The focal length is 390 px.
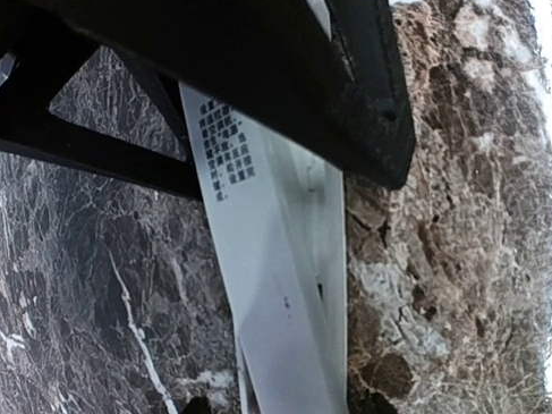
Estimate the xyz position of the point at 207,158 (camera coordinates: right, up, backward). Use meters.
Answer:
(-0.018, 0.013, -0.101)

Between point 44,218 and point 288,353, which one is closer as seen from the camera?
point 288,353

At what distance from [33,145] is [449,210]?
0.113 m

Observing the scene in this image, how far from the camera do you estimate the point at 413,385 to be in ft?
0.362

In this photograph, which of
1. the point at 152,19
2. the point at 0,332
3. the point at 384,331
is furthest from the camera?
the point at 0,332

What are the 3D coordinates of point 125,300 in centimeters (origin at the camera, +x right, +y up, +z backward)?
(-6.4, -4.0, -15.5)

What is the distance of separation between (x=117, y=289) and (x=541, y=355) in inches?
6.38

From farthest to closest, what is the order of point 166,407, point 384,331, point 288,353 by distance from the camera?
point 166,407
point 384,331
point 288,353

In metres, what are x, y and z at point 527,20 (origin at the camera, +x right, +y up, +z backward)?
(0.073, 0.054, -0.088)

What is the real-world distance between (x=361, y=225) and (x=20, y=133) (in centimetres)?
9.8

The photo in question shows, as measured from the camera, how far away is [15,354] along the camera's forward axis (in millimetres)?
207

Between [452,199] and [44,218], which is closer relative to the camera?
[452,199]

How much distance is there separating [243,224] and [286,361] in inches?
1.42

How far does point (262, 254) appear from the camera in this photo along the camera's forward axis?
9.4 centimetres

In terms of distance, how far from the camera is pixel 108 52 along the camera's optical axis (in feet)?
0.490

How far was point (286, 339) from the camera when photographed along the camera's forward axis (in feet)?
0.300

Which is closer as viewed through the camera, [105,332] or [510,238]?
[510,238]

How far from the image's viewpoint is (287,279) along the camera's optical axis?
91mm

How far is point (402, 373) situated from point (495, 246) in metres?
0.049

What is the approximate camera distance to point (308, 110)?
50mm

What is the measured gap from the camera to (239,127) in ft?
0.314

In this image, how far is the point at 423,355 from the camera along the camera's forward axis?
10.9 cm
